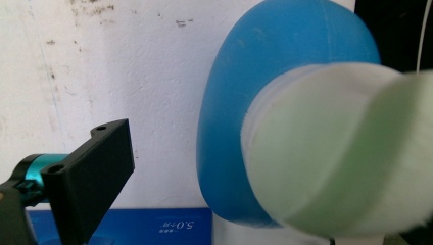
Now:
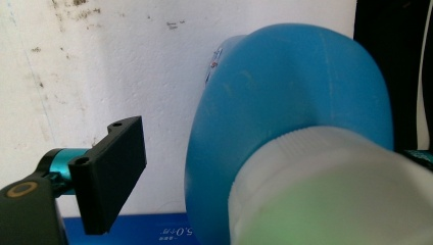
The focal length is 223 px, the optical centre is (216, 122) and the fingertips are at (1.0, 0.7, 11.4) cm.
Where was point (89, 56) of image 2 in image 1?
[100, 50]
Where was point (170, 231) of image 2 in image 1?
[170, 224]
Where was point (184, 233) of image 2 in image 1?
[184, 226]
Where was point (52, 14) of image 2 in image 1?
[68, 9]
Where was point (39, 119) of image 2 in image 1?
[48, 110]
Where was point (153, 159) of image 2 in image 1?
[156, 153]
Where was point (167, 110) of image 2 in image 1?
[173, 105]
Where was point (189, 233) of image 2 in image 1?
[189, 226]
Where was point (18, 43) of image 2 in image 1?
[35, 35]
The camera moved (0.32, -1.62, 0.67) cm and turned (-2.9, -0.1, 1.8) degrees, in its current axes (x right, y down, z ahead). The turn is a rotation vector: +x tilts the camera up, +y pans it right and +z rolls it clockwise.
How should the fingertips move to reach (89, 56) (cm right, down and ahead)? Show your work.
In image 1: (100, 50)
Lens distortion: small
With the camera's turn undone = (100, 50) rotated by (2.9, 0.1, -1.8) degrees = (96, 41)
Shift in y = 41 - 56 = -15 px
Pixels from centre = 41 - 122 = -81 px
Depth = (focal length * move down - pixels from centre * move ahead) / shift = (223 * (-1.62) - (-81) * 0.67) / (-15) = (-361.26 - (-54.27)) / (-15) = -306.99 / (-15) = 20.5 cm
Right of the camera: about -11.9 cm
Down from the camera: about -6.1 cm
Offset = (right, down, depth) - fingertips = (-11.9, -6.1, 20.5) - (1.0, 0.7, 11.4) = (-12.9, -6.8, 9.1) cm
Between the fingers? no
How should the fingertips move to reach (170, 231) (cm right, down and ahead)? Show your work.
In image 1: (170, 224)
Lens distortion: small
With the camera's turn undone = (170, 224) rotated by (2.9, 0.1, -1.8) degrees = (174, 212)
Shift in y = 212 - 231 = -19 px
Pixels from centre = 212 - 122 = 90 px
Depth = (focal length * move down - pixels from centre * move ahead) / shift = (223 * (-1.62) - 90 * 0.67) / (-19) = (-361.26 - 60.3) / (-19) = -421.56 / (-19) = 22.2 cm
Right of the camera = (x - centre x) * depth / focal length = (170 - 216) * 22.2 / 223 = -4.6 cm
Down from the camera = (y - centre y) * depth / focal length = (231 - 122) * 22.2 / 223 = 10.9 cm
Offset = (right, down, depth) - fingertips = (-4.6, 10.9, 22.2) - (1.0, 0.7, 11.4) = (-5.6, 10.2, 10.8) cm
Between the fingers? no
